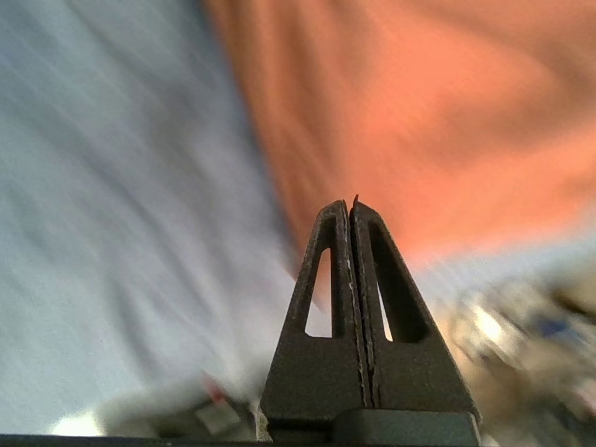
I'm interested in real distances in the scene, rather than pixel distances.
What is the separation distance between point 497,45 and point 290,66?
98 millimetres

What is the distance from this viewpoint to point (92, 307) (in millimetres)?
144

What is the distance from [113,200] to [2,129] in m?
0.035

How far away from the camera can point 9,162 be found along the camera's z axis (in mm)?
117

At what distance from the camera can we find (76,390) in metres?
0.148

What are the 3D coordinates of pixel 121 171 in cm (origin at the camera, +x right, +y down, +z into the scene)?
(-5.8, -1.7, 13.4)

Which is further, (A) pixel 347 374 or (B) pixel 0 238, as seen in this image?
(B) pixel 0 238

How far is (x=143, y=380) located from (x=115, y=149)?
9.2 cm

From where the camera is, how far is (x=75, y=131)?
12.4cm

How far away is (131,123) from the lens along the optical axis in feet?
0.436

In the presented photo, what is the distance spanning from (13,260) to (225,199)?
0.235 ft

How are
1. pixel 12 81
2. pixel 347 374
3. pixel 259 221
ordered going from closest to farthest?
pixel 347 374
pixel 12 81
pixel 259 221

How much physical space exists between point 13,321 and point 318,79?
0.127 metres

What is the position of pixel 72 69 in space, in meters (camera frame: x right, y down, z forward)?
(-0.066, -0.045, 0.121)

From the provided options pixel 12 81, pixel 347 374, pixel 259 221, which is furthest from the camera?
pixel 259 221

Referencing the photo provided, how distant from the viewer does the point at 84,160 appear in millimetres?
128

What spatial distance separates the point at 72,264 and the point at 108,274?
13mm

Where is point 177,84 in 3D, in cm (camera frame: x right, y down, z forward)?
(-4.1, -4.7, 13.9)

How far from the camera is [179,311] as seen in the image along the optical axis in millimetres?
165

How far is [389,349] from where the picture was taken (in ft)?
0.255

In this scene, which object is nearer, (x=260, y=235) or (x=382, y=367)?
(x=382, y=367)

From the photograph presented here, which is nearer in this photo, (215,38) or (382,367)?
(382,367)

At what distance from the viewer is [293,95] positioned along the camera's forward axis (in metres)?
0.142
